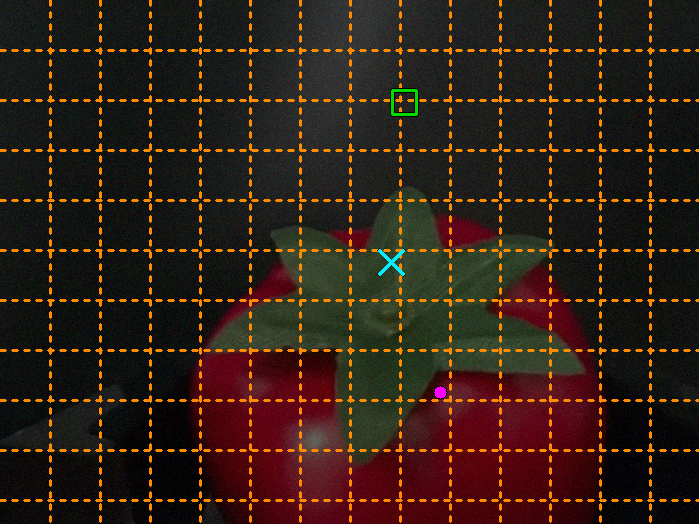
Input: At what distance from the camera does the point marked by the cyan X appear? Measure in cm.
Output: 7.7 cm.
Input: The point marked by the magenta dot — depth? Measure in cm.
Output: 6.4 cm.
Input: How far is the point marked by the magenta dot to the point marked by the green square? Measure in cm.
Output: 13.4 cm.
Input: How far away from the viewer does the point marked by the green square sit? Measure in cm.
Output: 17.4 cm.
